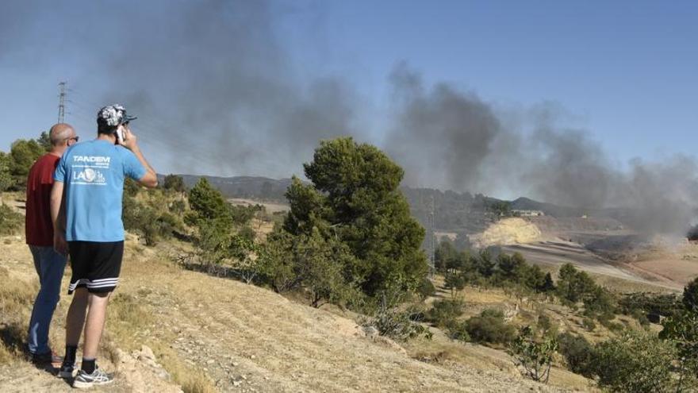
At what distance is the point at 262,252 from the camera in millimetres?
18672

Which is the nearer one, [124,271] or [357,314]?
[124,271]

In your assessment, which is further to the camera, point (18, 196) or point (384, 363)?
point (18, 196)

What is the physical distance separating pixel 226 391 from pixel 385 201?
18414mm

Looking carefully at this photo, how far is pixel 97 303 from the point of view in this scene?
144 inches

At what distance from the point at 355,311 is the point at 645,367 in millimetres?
9080

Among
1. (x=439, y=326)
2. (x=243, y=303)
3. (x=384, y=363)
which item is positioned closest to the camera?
(x=384, y=363)

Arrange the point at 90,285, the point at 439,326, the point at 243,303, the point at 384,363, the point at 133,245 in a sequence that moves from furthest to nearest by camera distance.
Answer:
1. the point at 439,326
2. the point at 133,245
3. the point at 243,303
4. the point at 384,363
5. the point at 90,285

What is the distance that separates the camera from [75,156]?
11.7 feet

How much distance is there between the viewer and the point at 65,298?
864 centimetres

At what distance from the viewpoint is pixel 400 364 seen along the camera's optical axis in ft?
32.2

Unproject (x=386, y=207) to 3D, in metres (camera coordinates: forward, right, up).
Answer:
(24.70, 1.78, -0.52)

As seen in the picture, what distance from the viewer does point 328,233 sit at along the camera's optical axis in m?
23.5

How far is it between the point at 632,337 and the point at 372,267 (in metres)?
10.7

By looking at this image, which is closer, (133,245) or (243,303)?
(243,303)

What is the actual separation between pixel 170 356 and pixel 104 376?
340 cm

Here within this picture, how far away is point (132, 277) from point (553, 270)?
71.5 meters

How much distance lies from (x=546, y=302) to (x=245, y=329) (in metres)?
48.8

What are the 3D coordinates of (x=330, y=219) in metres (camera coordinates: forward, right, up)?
(24.89, -0.89, -1.10)

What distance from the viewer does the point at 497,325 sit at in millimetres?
32344

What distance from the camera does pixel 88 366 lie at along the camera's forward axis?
3.75 meters

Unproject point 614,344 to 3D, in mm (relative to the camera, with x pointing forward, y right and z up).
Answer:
(16016, 8127, -4519)

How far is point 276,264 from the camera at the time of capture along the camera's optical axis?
17.9 metres
